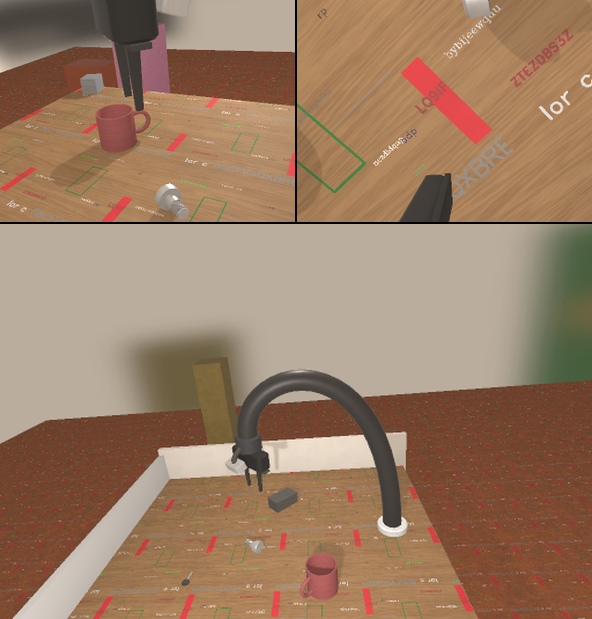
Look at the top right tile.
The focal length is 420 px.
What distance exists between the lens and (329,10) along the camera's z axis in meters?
0.289

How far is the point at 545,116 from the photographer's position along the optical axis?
29.5 cm

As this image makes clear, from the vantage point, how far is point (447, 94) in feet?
0.978

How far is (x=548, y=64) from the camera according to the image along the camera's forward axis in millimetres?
282

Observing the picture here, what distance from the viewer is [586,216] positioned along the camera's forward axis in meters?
0.318

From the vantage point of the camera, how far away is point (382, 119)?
0.310m

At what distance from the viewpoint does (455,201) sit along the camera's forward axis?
32.6 centimetres
